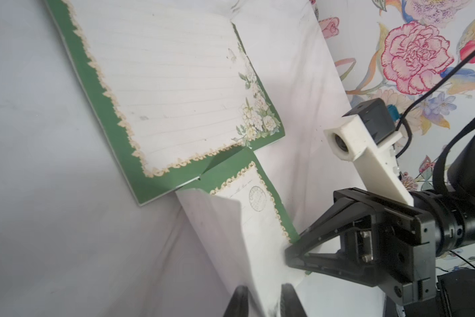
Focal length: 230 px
Seen from the wrist camera, the paper seen at [179, 98] sits off the gripper axis vertically, at 2.3 inches up.
Relative to my fingers, the paper seen at [179, 98] is on my left.
The paper seen at [179, 98] lies at roughly 6.2 inches from the camera.
